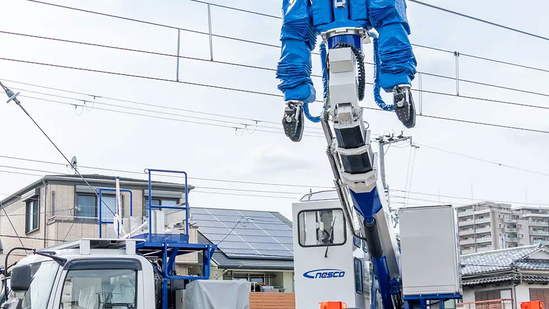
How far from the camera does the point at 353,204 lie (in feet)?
39.6

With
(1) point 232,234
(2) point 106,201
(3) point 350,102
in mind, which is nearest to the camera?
(3) point 350,102

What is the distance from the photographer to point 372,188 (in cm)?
1164

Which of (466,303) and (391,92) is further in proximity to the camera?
(466,303)

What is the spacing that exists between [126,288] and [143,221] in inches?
69.0

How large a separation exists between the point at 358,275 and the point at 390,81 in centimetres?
375

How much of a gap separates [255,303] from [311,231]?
52.4ft

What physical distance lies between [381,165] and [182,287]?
1307cm

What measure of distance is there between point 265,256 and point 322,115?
2515cm

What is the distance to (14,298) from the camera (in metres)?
11.1

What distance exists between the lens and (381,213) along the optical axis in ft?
40.6

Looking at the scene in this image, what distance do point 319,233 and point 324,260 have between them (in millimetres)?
437

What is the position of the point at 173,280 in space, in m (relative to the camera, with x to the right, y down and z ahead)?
(-1.40, 1.73, 11.80)

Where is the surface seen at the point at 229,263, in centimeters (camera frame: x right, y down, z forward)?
(-181, 438, 3436)

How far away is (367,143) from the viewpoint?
36.4 feet

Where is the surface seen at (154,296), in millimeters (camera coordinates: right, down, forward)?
(-1589, 1881, 11292)

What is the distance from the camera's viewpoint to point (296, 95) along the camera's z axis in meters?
10.8

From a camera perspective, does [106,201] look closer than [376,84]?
No

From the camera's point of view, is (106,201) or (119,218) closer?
(119,218)

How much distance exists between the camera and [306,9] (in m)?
11.1

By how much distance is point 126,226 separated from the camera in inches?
501

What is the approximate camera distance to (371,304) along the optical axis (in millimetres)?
13293

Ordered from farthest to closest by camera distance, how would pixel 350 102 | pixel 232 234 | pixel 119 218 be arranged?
pixel 232 234 → pixel 119 218 → pixel 350 102
